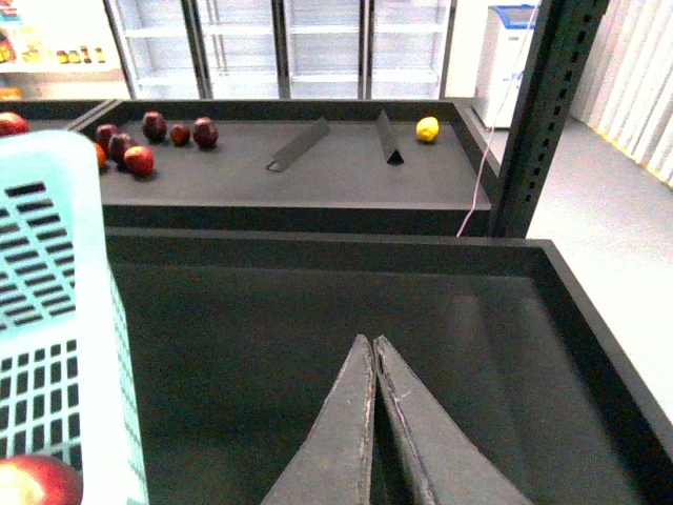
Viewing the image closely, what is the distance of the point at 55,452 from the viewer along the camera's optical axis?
324 millimetres

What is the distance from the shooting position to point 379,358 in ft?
0.290

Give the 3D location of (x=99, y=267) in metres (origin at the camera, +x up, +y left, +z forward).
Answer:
(-0.006, 0.130, 0.229)

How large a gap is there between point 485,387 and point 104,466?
0.513 m

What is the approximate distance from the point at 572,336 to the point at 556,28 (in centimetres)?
43.9

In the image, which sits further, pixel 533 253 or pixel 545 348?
pixel 533 253

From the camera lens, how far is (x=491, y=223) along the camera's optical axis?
796mm

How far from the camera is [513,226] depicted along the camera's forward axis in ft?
2.452

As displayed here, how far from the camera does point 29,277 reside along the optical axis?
0.345 meters

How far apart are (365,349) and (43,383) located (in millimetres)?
387

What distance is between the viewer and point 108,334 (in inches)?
8.20

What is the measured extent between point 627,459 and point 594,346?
0.142 meters

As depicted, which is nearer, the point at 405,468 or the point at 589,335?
the point at 405,468

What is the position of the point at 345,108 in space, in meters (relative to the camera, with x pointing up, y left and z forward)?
(0.504, -0.029, 1.419)

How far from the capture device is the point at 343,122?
4.716 feet

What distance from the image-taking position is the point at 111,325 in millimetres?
211

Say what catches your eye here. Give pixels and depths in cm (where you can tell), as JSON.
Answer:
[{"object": "shallow black tray", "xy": [264, 327]}, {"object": "black perforated post", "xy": [542, 117], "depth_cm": 62.2}, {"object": "pale grey floor", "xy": [599, 210]}, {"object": "white chest freezer", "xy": [510, 58]}]

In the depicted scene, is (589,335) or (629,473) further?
(589,335)
